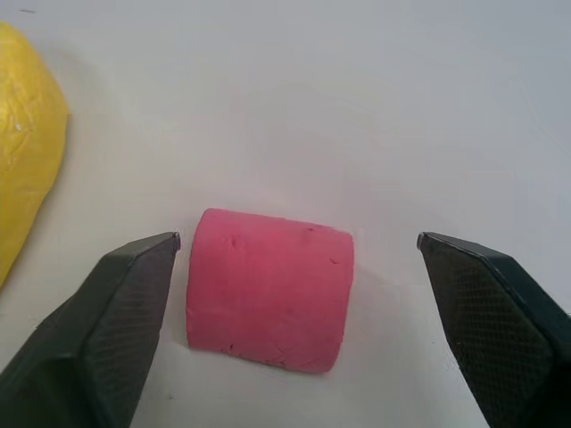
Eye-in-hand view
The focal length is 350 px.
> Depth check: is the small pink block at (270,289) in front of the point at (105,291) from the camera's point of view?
no
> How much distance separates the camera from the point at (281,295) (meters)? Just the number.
0.094
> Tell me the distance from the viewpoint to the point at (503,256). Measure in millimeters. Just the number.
73
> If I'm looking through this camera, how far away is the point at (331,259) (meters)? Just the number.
0.098
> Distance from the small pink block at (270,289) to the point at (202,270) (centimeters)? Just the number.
1.9
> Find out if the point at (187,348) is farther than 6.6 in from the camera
no
